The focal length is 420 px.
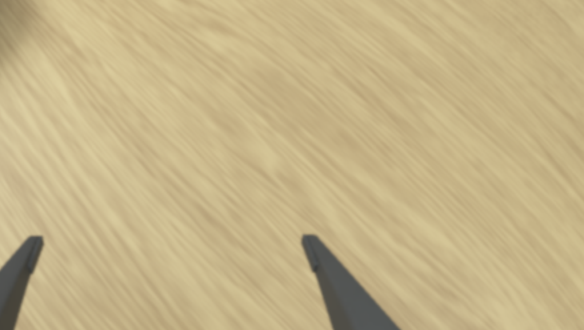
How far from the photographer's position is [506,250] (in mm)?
245

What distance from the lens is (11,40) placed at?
0.745ft

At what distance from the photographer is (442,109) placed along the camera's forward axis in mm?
279

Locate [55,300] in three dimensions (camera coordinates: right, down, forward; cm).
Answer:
(-11.0, 6.9, 17.5)

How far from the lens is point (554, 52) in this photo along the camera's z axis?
34.6 centimetres

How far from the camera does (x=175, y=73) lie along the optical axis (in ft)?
0.799

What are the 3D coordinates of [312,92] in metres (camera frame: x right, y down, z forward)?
(0.013, -0.044, 0.260)

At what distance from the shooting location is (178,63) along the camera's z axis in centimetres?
24.7

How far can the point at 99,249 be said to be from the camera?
191 millimetres

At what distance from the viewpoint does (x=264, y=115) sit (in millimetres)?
245

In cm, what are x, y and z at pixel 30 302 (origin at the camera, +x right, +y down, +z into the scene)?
(-12.3, 7.1, 17.1)

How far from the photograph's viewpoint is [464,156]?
0.267 metres
